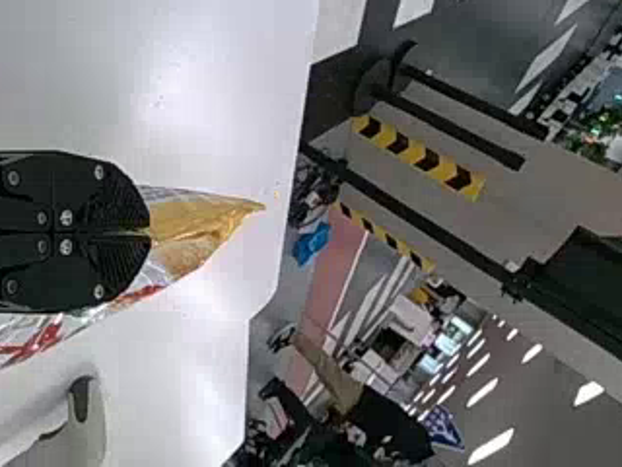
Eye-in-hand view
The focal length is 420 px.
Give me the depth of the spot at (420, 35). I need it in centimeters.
253.1 cm
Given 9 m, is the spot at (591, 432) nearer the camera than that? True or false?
true
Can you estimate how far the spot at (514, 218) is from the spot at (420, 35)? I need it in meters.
1.215 m
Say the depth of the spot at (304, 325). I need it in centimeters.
443.2 cm
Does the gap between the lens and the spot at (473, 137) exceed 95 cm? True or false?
true
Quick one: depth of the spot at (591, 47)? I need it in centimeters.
1062.7 cm
